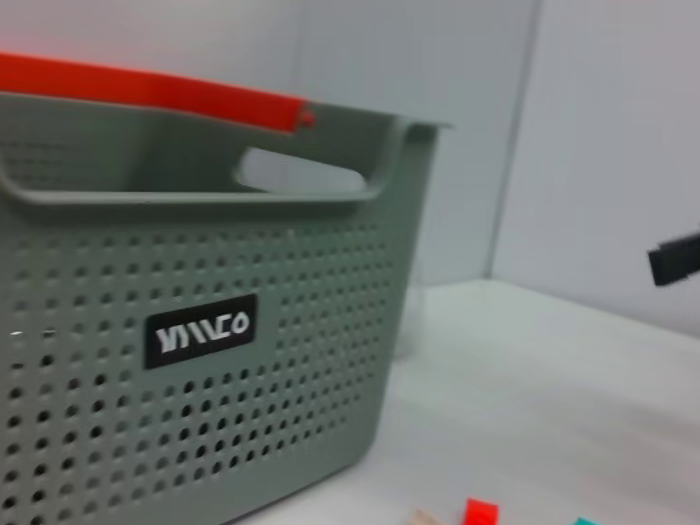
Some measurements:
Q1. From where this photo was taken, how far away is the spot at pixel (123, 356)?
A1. 11.5 in.

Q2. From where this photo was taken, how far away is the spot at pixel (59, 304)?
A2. 10.6 in.

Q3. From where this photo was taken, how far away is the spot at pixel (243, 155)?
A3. 21.8 in.

